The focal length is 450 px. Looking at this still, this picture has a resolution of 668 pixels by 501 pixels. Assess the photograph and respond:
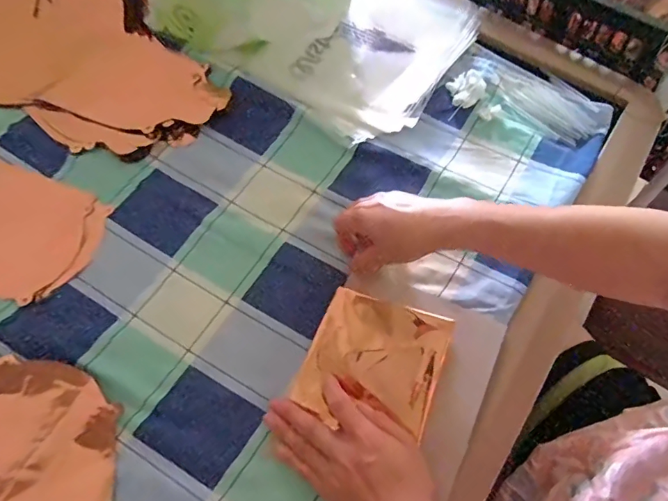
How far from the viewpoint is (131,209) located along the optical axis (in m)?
0.526

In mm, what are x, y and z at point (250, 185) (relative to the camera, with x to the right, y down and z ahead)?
(-87, -72, 517)

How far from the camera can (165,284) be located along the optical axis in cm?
48.4

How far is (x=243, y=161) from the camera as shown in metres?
0.531

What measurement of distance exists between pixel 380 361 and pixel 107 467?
0.247m

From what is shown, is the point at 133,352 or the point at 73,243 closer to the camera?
the point at 133,352

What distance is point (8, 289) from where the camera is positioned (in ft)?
1.639

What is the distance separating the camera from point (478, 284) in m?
0.434

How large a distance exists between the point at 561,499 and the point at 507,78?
1.584ft

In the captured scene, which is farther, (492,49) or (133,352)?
(492,49)

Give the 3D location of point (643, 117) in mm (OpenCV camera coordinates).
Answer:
(384, -166, 499)

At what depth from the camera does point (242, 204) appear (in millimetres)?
509

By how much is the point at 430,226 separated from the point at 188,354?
26.2 cm

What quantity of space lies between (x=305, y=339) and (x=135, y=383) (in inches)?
6.18

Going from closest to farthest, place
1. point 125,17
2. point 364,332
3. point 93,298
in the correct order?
point 364,332
point 93,298
point 125,17

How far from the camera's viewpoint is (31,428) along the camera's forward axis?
1.457ft

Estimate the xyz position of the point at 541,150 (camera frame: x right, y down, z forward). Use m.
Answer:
(0.243, -0.117, 0.489)

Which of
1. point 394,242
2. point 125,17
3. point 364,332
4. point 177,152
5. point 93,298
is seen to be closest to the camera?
point 394,242

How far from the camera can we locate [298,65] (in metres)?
0.612

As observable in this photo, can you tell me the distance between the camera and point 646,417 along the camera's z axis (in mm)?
446

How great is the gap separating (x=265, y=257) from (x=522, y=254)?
25.9cm

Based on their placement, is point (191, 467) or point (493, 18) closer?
point (191, 467)

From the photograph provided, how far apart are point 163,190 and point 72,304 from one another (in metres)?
0.143
